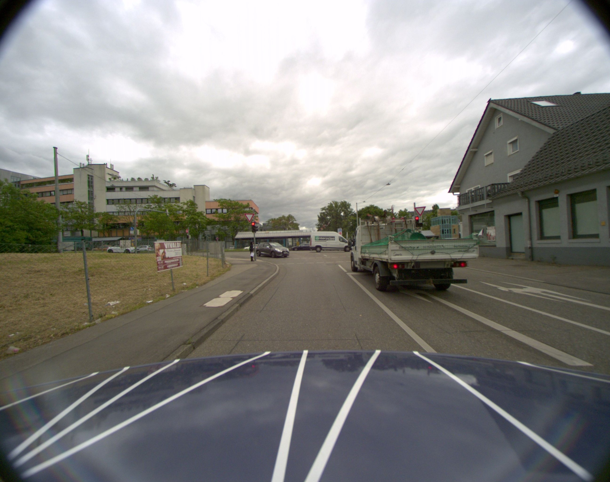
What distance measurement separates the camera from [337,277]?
10046 millimetres

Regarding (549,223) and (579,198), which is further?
(549,223)

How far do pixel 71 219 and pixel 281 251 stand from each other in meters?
62.3

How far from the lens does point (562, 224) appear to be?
360 inches

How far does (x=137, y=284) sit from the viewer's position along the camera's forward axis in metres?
7.39

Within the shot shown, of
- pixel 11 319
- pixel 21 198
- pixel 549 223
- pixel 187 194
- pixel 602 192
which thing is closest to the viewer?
pixel 11 319

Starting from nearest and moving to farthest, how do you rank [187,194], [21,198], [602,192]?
[602,192], [21,198], [187,194]

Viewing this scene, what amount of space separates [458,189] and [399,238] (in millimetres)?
19161

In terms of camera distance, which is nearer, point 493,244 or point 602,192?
point 602,192

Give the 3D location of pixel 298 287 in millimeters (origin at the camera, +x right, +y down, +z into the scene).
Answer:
(-305, 1627, 7998)

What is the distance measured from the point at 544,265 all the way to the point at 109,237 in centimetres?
7332

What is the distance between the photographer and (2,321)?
4204 mm

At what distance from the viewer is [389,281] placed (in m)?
6.02

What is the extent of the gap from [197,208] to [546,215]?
5984cm

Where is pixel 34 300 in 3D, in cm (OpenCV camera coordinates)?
(-670, 141, 529)

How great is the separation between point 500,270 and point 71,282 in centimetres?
1687

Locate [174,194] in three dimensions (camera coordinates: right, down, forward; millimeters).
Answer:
(-40588, -14887, 65874)

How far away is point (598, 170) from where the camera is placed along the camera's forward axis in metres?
7.93

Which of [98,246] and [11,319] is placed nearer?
[11,319]

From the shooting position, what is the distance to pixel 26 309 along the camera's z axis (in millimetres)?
4794

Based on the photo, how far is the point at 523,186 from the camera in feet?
36.2

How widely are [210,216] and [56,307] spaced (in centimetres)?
6553

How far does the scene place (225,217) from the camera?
183 feet
